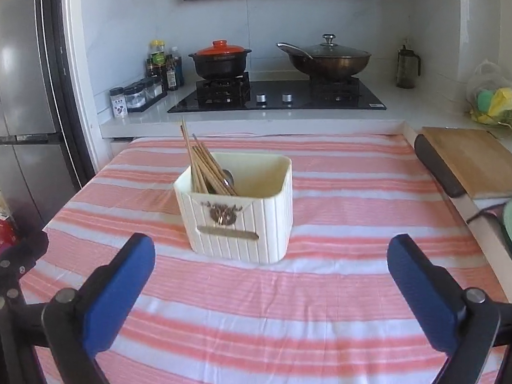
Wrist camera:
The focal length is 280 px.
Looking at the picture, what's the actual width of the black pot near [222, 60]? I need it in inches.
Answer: 8.3 in
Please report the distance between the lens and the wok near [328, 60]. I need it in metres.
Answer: 0.912 m
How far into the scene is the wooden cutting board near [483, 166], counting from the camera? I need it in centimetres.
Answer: 47.5 cm
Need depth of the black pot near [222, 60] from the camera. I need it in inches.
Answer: 39.8 in
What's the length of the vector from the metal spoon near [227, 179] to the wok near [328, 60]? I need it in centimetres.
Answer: 62.0 cm
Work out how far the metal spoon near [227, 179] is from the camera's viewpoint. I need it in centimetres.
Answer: 48.0 cm
